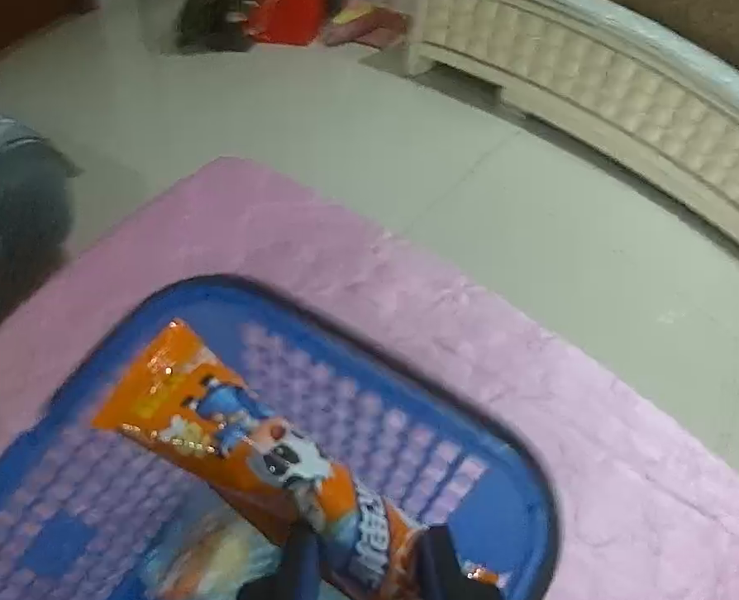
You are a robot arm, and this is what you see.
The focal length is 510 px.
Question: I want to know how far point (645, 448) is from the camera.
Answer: 293 mm.

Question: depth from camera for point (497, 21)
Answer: 1199 mm.

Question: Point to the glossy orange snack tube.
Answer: (276, 459)

